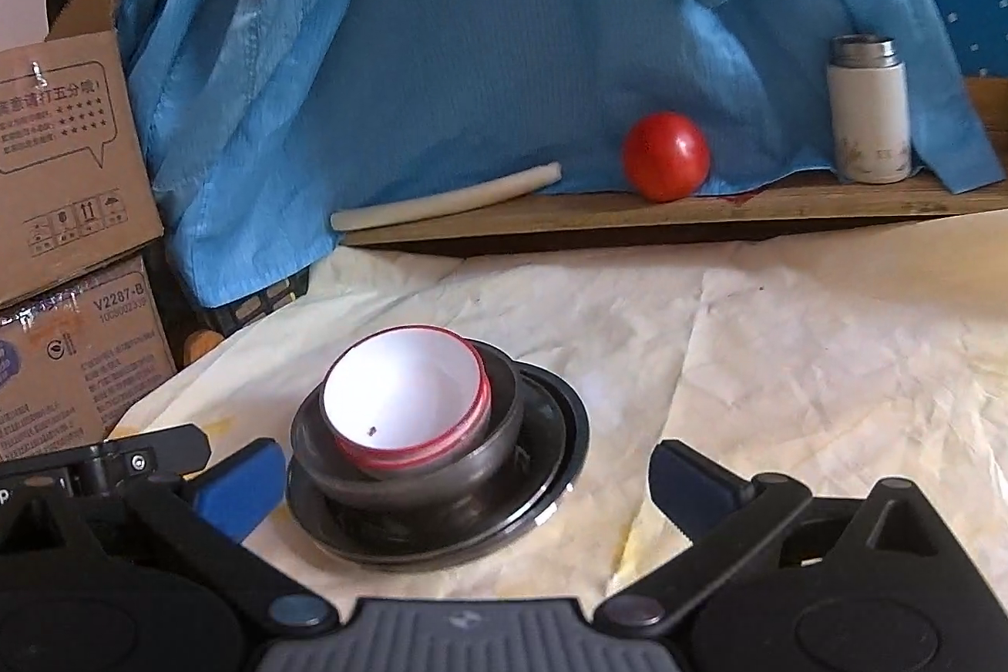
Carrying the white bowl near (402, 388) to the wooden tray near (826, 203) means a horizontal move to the right in the frame.
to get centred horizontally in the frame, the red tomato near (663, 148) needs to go left.
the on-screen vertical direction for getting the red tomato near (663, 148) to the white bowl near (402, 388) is down
